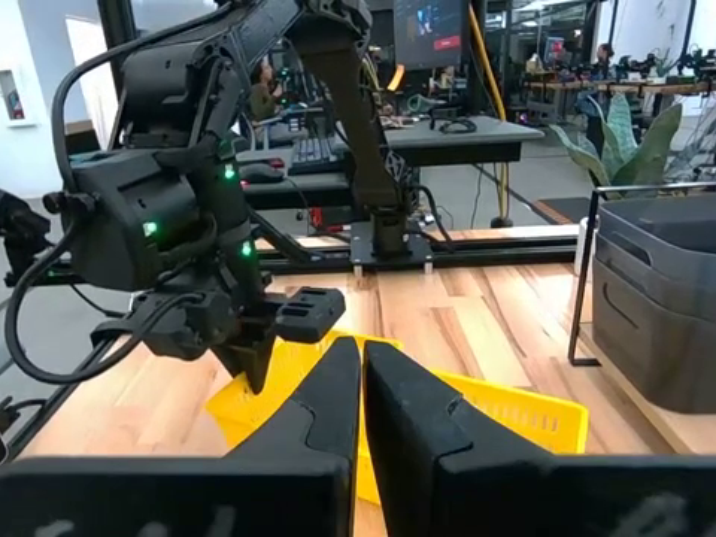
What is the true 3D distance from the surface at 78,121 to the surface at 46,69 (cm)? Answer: 54.2 cm.
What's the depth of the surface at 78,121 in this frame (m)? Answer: 4.223 m.
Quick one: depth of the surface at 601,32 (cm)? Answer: 428.0 cm.
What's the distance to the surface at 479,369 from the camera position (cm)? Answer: 50.9 cm.
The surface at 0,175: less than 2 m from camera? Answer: No.
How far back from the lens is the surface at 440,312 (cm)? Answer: 62.7 cm.
